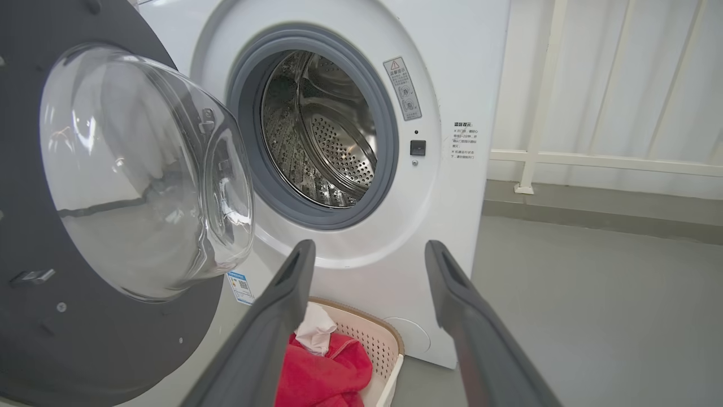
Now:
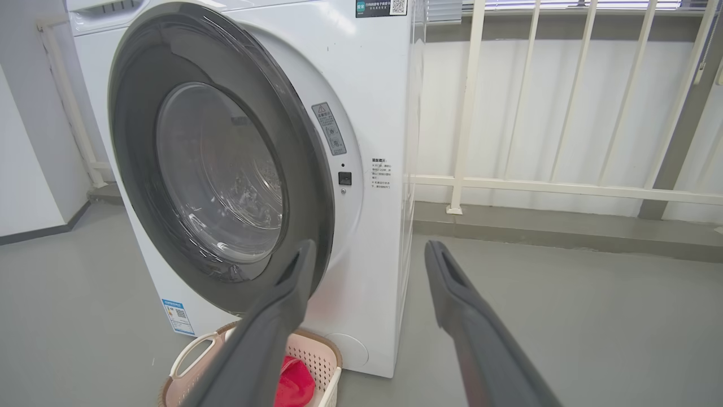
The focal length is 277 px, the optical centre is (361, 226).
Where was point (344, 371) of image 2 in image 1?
[406, 357]
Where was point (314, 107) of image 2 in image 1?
[386, 63]
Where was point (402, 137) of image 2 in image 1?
[495, 94]
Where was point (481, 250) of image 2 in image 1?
[554, 236]
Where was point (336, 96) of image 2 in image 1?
[414, 49]
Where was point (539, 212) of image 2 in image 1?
[627, 194]
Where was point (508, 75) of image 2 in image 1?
[600, 30]
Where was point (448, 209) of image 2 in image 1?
[517, 188]
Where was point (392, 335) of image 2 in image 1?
hidden
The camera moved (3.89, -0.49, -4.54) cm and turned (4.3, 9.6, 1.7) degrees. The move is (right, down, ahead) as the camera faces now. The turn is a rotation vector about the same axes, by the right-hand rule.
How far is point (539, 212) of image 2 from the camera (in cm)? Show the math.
Match in image 1: (627, 194)
Lens distortion: too large to triangulate
Depth ≈ 142.0 cm
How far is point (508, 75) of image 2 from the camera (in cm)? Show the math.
Match in image 1: (600, 30)
Lens distortion: too large to triangulate
Depth ≈ 122.8 cm
